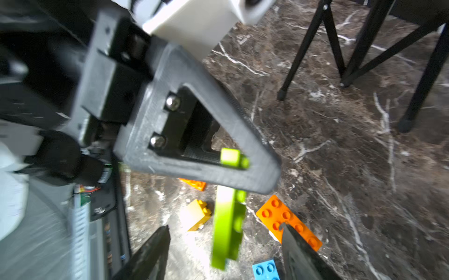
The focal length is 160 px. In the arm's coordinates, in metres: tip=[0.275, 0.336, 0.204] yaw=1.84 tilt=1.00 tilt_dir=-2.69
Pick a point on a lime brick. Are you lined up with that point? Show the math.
Lime brick: pixel (227, 225)
Where the gripper would land, going straight down: (223, 233)
Offset right in the picture ≈ 0.005 m
Offset up in the picture ≈ 0.003 m
Picture right, in the arm's axes = (cos(yaw), sin(yaw)) = (cos(1.84), sin(1.84)) = (-0.266, 0.964)
Picture up, in the arm's axes = (-sin(yaw), cos(yaw)) = (-0.964, -0.266)
Move = offset right × picture right + offset up × picture up = 0.005 × (-0.266, 0.964) + 0.003 × (-0.964, -0.266) = (-0.004, 0.004) m
Goal = tip + move = (0.275, 0.336) + (-0.004, 0.004) = (0.271, 0.340) m
Distance to move = √((-0.004)² + 0.004²) = 0.006 m
Lined up (within 0.02 m)? 0.006 < 0.02, so yes
